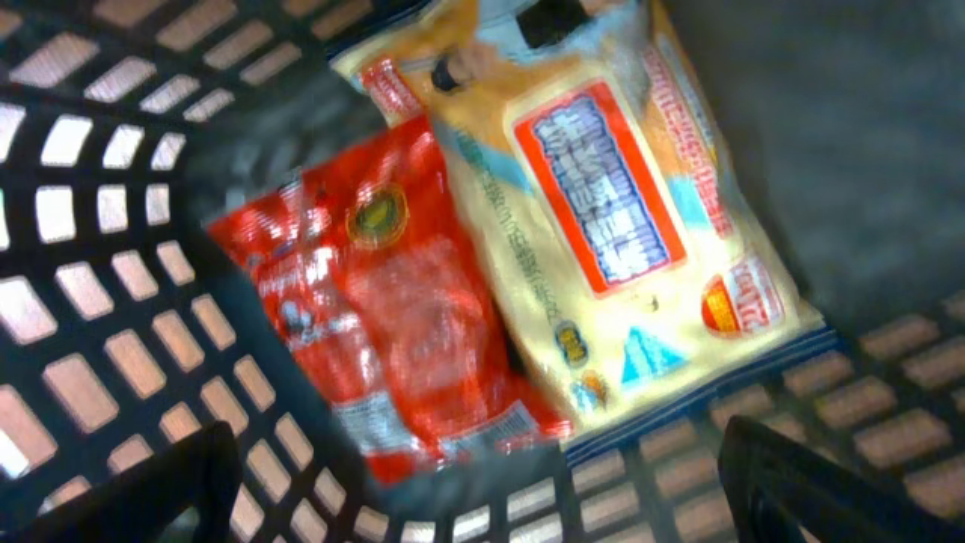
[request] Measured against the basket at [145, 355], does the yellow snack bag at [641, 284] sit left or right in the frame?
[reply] right
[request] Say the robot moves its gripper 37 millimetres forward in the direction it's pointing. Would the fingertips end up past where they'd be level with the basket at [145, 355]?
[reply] no
